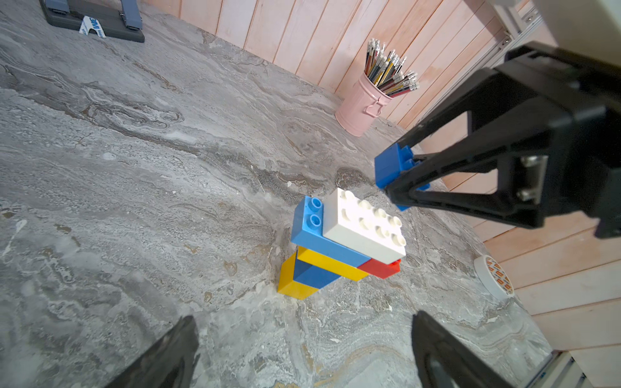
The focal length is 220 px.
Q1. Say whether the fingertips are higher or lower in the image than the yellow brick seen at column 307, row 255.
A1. lower

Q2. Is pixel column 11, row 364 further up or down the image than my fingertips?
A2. down

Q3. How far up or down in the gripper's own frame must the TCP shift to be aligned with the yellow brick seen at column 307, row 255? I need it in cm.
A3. down: 2.2

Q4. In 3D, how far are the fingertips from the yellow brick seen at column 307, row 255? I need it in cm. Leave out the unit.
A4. 7.0

